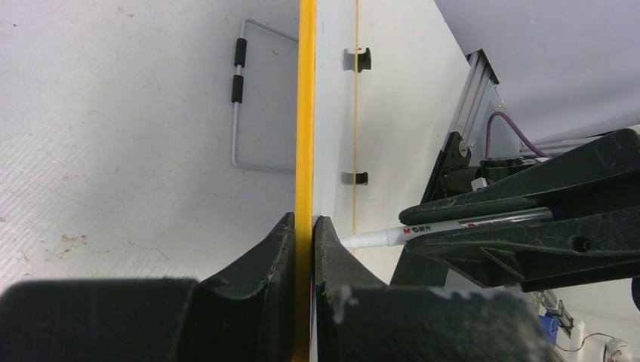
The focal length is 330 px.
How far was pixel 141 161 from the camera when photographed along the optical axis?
10.53 inches

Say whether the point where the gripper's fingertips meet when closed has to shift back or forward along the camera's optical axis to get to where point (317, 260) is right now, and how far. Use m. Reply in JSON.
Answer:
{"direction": "back", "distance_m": 0.056}

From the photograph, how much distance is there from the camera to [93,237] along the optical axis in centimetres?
24.5

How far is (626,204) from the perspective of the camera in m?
0.16

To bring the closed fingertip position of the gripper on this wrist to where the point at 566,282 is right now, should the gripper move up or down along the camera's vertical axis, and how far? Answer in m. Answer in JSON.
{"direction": "down", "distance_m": 0.041}

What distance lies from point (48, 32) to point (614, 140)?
0.36 metres

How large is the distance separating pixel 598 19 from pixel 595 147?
21.41 inches

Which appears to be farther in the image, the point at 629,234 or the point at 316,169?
the point at 629,234

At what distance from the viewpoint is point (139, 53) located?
0.27m

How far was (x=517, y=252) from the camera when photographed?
0.19 metres

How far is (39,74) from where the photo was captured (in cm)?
22.8

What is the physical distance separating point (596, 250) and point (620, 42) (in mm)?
607

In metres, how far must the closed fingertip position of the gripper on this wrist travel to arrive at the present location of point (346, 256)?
0.06

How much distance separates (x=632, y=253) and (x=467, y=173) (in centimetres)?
37.4

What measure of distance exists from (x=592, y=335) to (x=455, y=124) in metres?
0.79

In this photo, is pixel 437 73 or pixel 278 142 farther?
pixel 437 73

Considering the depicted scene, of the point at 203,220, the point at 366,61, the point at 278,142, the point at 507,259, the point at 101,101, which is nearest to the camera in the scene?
the point at 507,259

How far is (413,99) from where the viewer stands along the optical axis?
511 mm

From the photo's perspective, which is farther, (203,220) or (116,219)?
(203,220)

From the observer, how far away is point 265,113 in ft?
1.13

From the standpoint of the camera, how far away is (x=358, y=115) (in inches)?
16.99

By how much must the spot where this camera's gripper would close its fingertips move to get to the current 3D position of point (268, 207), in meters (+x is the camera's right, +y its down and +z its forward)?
(-0.047, 0.006, 0.193)

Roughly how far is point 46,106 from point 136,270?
0.14m

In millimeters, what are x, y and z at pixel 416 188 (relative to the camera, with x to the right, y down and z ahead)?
(155, 6, 512)

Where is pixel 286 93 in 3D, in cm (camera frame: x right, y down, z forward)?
(-3.5, -10.1, 36.1)

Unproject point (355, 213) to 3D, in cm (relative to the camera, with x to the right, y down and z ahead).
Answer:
(4.7, 3.6, 42.2)

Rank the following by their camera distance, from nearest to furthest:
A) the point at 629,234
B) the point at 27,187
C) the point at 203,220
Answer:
the point at 629,234, the point at 27,187, the point at 203,220
